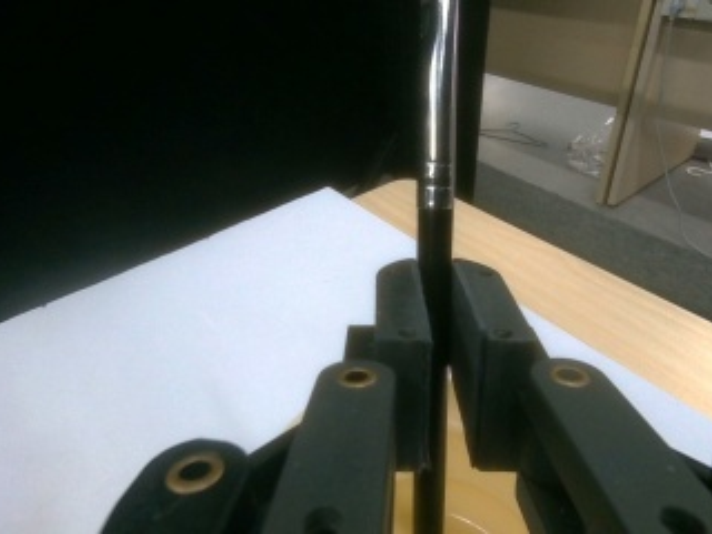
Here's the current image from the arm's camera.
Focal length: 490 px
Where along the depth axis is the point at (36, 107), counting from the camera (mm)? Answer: Maybe 548 millimeters.
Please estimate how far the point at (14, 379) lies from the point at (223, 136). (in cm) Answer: It's about 50.8 centimeters.
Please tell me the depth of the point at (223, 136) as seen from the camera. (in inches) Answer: I'd estimate 29.1 inches.
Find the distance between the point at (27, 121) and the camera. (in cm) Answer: Looks like 54.7 centimeters.
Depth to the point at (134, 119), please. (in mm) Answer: The depth is 630 millimeters.
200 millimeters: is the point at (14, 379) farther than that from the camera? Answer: Yes
